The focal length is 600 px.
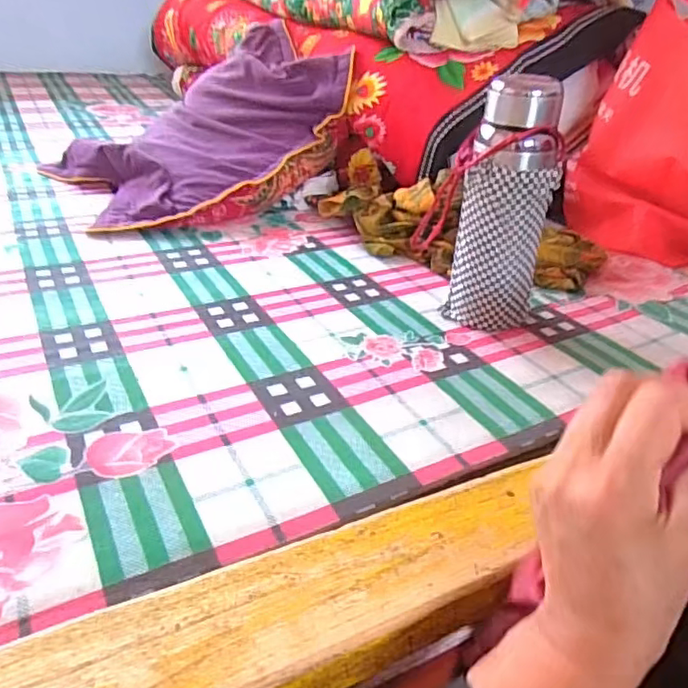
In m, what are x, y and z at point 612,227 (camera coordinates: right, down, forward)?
(0.348, -0.151, 0.776)

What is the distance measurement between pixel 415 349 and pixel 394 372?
0.048m

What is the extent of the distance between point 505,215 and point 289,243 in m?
0.307

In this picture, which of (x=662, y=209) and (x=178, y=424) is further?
(x=662, y=209)

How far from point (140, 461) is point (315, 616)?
0.589 feet

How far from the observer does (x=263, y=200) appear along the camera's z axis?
841 millimetres

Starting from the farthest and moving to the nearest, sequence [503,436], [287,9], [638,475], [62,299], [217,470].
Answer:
[287,9] → [62,299] → [503,436] → [217,470] → [638,475]

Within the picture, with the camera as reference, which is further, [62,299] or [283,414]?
[62,299]

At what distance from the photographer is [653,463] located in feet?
0.796

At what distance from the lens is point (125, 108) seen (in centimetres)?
137.9

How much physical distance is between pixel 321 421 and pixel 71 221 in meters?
0.511

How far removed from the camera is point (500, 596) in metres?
0.347

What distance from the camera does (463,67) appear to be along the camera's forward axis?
816mm

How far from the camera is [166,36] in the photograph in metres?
1.457

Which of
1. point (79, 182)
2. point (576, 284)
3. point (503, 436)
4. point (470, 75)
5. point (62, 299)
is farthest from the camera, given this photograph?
point (79, 182)

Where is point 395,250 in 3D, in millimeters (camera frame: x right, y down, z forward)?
(64, -115, 737)

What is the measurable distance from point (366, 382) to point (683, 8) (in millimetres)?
622

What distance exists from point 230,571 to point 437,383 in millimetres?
252

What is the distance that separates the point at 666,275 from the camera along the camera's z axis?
0.705 metres

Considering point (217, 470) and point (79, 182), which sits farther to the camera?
point (79, 182)

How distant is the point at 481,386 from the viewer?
1.685 feet

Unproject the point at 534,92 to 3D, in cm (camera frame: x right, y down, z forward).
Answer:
(16.1, -21.2, 50.6)

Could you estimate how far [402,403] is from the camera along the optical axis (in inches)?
19.28
